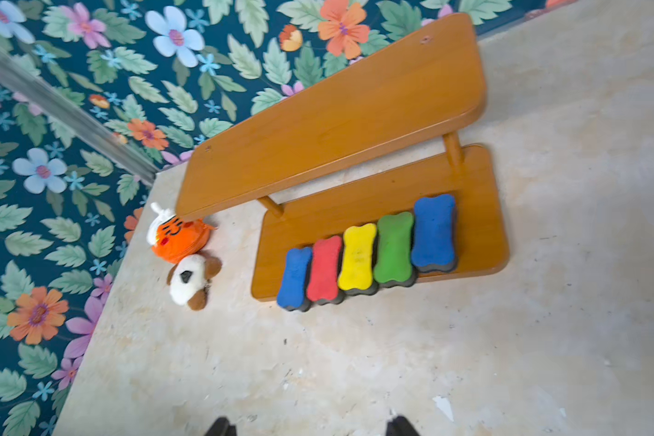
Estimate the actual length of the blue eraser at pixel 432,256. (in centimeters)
6.9 centimeters.
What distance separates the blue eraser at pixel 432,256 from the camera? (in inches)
I'd estimate 10.9 inches.
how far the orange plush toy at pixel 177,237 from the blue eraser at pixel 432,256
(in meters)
Approximately 0.382 meters.
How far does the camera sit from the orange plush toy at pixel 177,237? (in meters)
Depth: 0.493 meters.
